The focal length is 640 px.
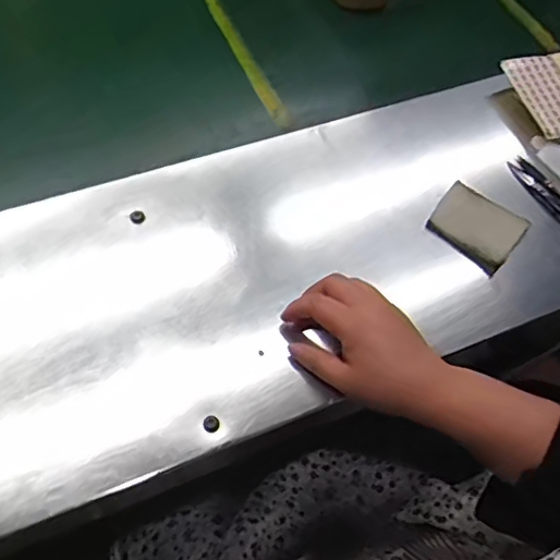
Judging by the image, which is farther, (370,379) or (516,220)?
(516,220)

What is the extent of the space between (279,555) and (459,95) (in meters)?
0.48

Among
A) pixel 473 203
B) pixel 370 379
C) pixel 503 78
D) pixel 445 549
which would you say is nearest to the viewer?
pixel 370 379

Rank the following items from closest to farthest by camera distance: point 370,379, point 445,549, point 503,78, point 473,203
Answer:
point 370,379, point 445,549, point 473,203, point 503,78

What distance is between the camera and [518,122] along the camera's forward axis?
2.131ft

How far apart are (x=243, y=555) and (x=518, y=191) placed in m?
0.41

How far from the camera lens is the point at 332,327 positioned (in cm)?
46.7

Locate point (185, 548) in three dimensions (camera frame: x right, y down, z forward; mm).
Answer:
(-84, 241, 577)

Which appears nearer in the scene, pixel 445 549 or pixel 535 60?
pixel 445 549

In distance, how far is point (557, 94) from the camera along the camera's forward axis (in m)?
0.64

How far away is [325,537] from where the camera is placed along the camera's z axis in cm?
58.4

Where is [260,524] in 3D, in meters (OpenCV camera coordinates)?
(-0.017, 0.219, 0.573)

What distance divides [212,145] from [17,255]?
21.9 centimetres

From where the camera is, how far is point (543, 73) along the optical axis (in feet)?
2.12

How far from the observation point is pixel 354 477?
0.62 meters

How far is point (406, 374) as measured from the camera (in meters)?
0.44

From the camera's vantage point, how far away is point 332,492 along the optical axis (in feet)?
2.06

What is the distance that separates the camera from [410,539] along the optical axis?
539 mm

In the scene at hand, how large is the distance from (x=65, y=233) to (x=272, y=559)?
333 millimetres

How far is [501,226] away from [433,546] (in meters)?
0.28

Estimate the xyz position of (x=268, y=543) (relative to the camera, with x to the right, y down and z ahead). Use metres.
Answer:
(-0.010, 0.233, 0.566)

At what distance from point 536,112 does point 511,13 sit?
0.23 meters
